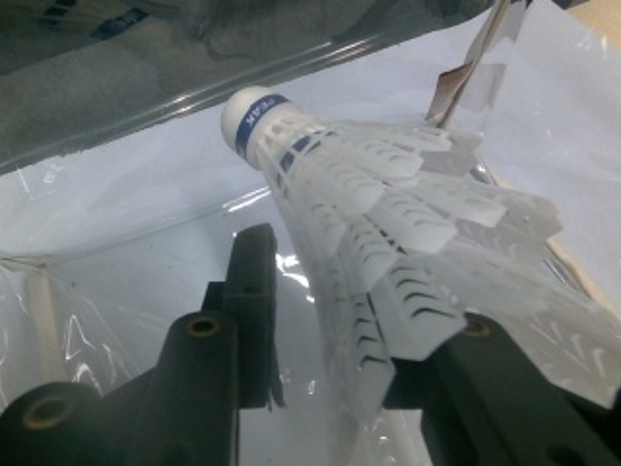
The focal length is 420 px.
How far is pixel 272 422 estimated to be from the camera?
179 millimetres

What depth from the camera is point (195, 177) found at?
9.31 inches

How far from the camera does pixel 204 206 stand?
22.7 cm

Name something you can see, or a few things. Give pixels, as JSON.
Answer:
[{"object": "clear plastic bag", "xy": [103, 125]}, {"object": "white feather shuttlecock", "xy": [387, 204]}]

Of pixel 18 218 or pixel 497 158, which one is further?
pixel 497 158

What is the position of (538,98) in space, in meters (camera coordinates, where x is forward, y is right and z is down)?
(0.281, 0.144, -0.086)

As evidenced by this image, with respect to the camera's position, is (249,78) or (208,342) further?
(249,78)

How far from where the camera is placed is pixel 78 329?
187 millimetres

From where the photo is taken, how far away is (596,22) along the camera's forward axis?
0.35 m

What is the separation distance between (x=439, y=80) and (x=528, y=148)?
8.6cm

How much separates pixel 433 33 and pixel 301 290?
216 millimetres

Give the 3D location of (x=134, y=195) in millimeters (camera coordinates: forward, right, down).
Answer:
(229, -99, -21)

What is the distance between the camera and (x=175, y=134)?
0.25 meters

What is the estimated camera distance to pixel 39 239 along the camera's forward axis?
0.696 feet

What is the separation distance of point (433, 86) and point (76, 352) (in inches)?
10.16

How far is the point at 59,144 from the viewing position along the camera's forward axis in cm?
24.4

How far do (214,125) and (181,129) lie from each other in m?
0.02

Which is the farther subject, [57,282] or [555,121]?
[555,121]
